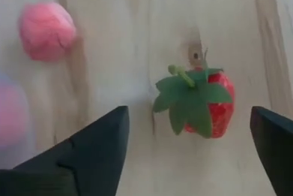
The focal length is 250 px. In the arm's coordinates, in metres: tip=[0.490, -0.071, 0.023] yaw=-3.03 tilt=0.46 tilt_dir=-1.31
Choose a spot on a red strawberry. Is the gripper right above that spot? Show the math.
Red strawberry: pixel (198, 103)
Where the gripper would land: (196, 117)
Gap right in the image: about 0.001 m
Gap up in the image: about 0.006 m
Image right, in the arm's axes = (cos(yaw), sin(yaw)) = (cos(-3.03), sin(-3.03)) = (-0.994, -0.111)
Image up, in the arm's axes = (-sin(yaw), cos(yaw)) = (0.111, -0.994)
Move = gap right * image right + gap up * image up = 0.001 * (-0.994, -0.111) + 0.006 * (0.111, -0.994) = (0.000, -0.006) m
Goal = tip + move = (0.490, -0.071) + (0.000, -0.006) = (0.490, -0.077) m
Length of the move = sqrt(0.000^2 + (-0.006)^2) = 0.006 m
Lined up (within 0.02 m)? 0.006 < 0.02, so yes
